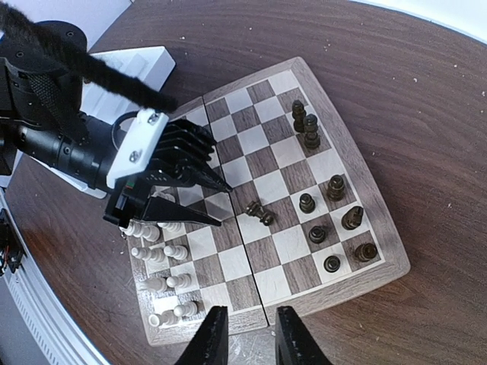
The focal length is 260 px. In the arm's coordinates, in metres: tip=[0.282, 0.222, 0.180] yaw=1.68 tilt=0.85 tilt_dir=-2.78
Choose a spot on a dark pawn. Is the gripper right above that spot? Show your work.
Dark pawn: pixel (307, 203)
Going straight down, the gripper lands at: (294, 298)
Gap right in the image ≈ 0.017 m
Gap up in the image ≈ 0.086 m
Image right, in the arm's axes = (cos(yaw), sin(yaw)) = (cos(1.68), sin(1.68)) = (-0.109, 0.994)
Image up, in the arm's axes = (-sin(yaw), cos(yaw)) = (-0.994, -0.109)
Move = gap right × image right + gap up × image up = 0.017 × (-0.109, 0.994) + 0.086 × (-0.994, -0.109) = (-0.087, 0.008) m
Goal = tip + move = (0.282, 0.222) + (-0.087, 0.008) = (0.195, 0.230) m
Distance to move = √((-0.087)² + 0.008²) = 0.087 m
Lined up (within 0.02 m)? 0.087 ≥ 0.02, so no
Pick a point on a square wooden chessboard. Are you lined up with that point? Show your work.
Square wooden chessboard: pixel (247, 266)
Going straight down, the gripper lands at: (294, 298)
Gap right in the image ≈ -0.045 m
Gap up in the image ≈ 0.032 m
Image right, in the arm's axes = (cos(yaw), sin(yaw)) = (cos(1.68), sin(1.68)) = (-0.109, 0.994)
Image up, in the arm's axes = (-sin(yaw), cos(yaw)) = (-0.994, -0.109)
Move = gap right × image right + gap up × image up = -0.045 × (-0.109, 0.994) + 0.032 × (-0.994, -0.109) = (-0.027, -0.048) m
Goal = tip + move = (0.282, 0.222) + (-0.027, -0.048) = (0.255, 0.174) m
Distance to move = √((-0.027)² + (-0.048)²) = 0.055 m
Lined up (within 0.02 m)? 0.055 ≥ 0.02, so no
